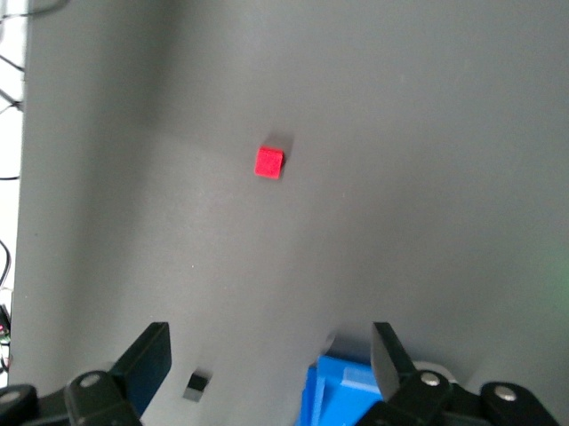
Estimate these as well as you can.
1. The red cube at x=268, y=162 and the black cube at x=196, y=385: how much farther off is the second one? A rough figure will do.
0.23 m
2. Along the viewing direction, how far away is the surface at x=255, y=228? A rough figure will do.
0.58 m
3. Find the depth of the surface at x=99, y=340. A rough figure will do.
0.69 m
4. Estimate the distance from the camera to the surface at x=395, y=326. A rough figure will do.
0.65 m
5. I'd like to know the distance between the black cube at x=196, y=385 and the surface at x=99, y=340. A rough figure will do.
0.22 m
6. Can you tell me which is farther away, the surface at x=67, y=138 or the surface at x=210, y=288?
the surface at x=210, y=288
7. Can you tell me which is farther away, the surface at x=525, y=201 or the surface at x=307, y=343?
the surface at x=307, y=343
